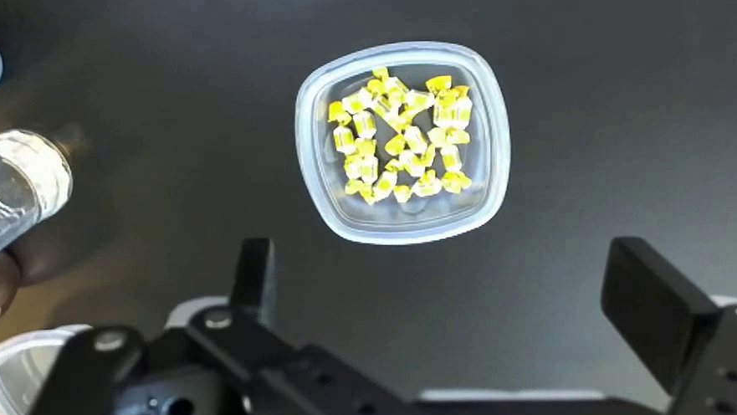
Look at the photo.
How far does the camera sit from the bowl at (x=412, y=221) (mm)? No need to be exact.

around 599 millimeters

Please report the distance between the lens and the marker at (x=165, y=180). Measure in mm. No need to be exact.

I don't see a marker.

From the camera, how far is point (x=281, y=410) (mm)? No need to be exact.

around 90 millimeters

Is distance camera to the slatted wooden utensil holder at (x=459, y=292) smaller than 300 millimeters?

I don't see the slatted wooden utensil holder anywhere in the frame.

Find the depth of point (x=564, y=94). Measure in mm. No need to be exact.

around 543 millimeters

